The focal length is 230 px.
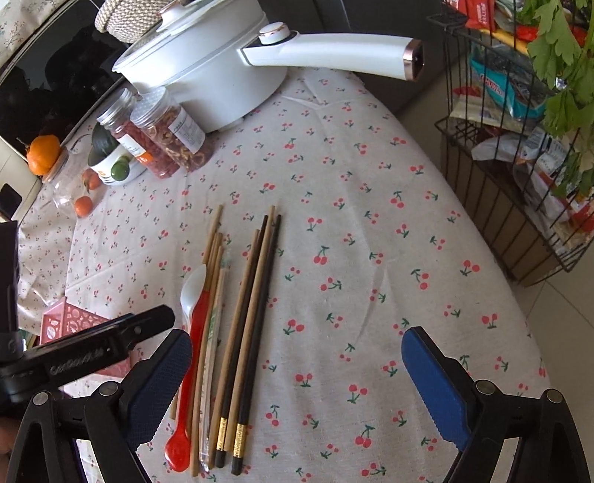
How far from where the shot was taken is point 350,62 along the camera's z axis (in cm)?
21.0

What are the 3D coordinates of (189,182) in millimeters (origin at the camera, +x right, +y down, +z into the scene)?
(-148, -92, 346)

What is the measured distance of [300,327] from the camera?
0.715 ft

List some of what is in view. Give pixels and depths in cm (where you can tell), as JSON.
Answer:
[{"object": "black chopsticks", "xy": [262, 298], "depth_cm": 23.7}, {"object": "red spoon", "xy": [191, 372]}, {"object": "white pot", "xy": [201, 67], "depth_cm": 26.0}]

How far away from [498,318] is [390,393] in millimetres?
98

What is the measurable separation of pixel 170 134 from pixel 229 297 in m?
0.212

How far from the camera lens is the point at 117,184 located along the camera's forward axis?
0.394 meters

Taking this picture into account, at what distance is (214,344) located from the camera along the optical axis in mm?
233

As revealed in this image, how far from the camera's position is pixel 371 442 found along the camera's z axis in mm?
157

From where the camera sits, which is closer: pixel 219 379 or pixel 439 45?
pixel 219 379

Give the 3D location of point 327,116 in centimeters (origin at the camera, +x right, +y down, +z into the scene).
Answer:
(3.5, -16.4, 31.1)

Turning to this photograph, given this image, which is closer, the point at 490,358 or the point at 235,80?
the point at 490,358

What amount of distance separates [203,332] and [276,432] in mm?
114

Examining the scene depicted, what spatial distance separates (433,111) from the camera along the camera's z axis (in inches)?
24.94

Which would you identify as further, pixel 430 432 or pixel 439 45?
pixel 439 45

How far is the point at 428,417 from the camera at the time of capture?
152 mm

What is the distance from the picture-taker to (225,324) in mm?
242

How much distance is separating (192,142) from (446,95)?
735 mm
